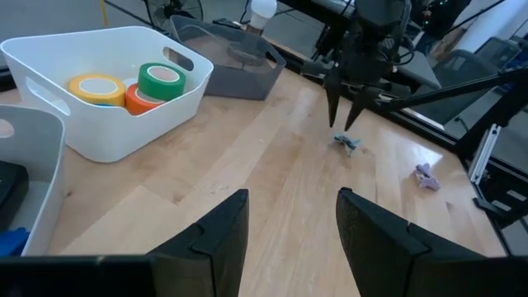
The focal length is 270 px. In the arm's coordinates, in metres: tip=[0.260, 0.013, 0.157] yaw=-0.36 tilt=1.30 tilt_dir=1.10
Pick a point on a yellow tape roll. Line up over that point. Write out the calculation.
Yellow tape roll: at (97, 89)
Where the gripper would land: below the picture
Error right in the picture: about -0.184 m
Error up in the picture: about 0.230 m
Picture right, in the arm's axes = (cos(yaw), sin(yaw)) = (cos(-0.36), sin(-0.36)) = (0.936, -0.352)
Picture up, in the arm's axes = (-sin(yaw), cos(yaw)) = (0.352, 0.936)
Move = error right * picture right + error up * picture up = -0.184 * (0.936, -0.352) + 0.230 * (0.352, 0.936) = (-0.091, 0.280) m
Target = tip + move = (0.260, 0.013) + (-0.091, 0.280) = (0.169, 0.293) m
Distance to move = sqrt((-0.091)^2 + 0.280^2) = 0.294 m
Lined up before the move (within 0.02 m)? 0.294 >= 0.02, so no
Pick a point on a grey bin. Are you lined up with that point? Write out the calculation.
Grey bin: at (244, 75)
Where the gripper would land: below the picture
Error right in the picture: about -0.013 m
Error up in the picture: about 0.368 m
Picture right, in the arm's axes = (cos(yaw), sin(yaw)) = (cos(-0.36), sin(-0.36)) = (0.936, -0.352)
Picture up, in the arm's axes = (-sin(yaw), cos(yaw)) = (0.352, 0.936)
Move = error right * picture right + error up * picture up = -0.013 * (0.936, -0.352) + 0.368 * (0.352, 0.936) = (0.117, 0.349) m
Target = tip + move = (0.260, 0.013) + (0.117, 0.349) = (0.377, 0.362) m
Distance to move = sqrt(0.117^2 + 0.349^2) = 0.368 m
Lined up (within 0.02 m)? 0.368 >= 0.02, so no
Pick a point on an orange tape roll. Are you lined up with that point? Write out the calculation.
Orange tape roll: at (140, 103)
Where the gripper would land: below the picture
Error right in the picture: about -0.130 m
Error up in the picture: about 0.224 m
Picture right, in the arm's axes = (cos(yaw), sin(yaw)) = (cos(-0.36), sin(-0.36)) = (0.936, -0.352)
Picture up, in the arm's axes = (-sin(yaw), cos(yaw)) = (0.352, 0.936)
Move = error right * picture right + error up * picture up = -0.130 * (0.936, -0.352) + 0.224 * (0.352, 0.936) = (-0.043, 0.255) m
Target = tip + move = (0.260, 0.013) + (-0.043, 0.255) = (0.217, 0.268) m
Distance to move = sqrt((-0.043)^2 + 0.255^2) = 0.259 m
Lined up (within 0.02 m)? 0.259 >= 0.02, so no
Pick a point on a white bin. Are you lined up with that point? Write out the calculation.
White bin: at (48, 58)
Where the gripper would land: below the picture
Error right in the picture: about -0.232 m
Error up in the picture: about 0.222 m
Picture right, in the arm's axes = (cos(yaw), sin(yaw)) = (cos(-0.36), sin(-0.36)) = (0.936, -0.352)
Picture up, in the arm's axes = (-sin(yaw), cos(yaw)) = (0.352, 0.936)
Move = error right * picture right + error up * picture up = -0.232 * (0.936, -0.352) + 0.222 * (0.352, 0.936) = (-0.139, 0.289) m
Target = tip + move = (0.260, 0.013) + (-0.139, 0.289) = (0.121, 0.302) m
Distance to move = sqrt((-0.139)^2 + 0.289^2) = 0.321 m
Lined up (within 0.02 m)? 0.321 >= 0.02, so no
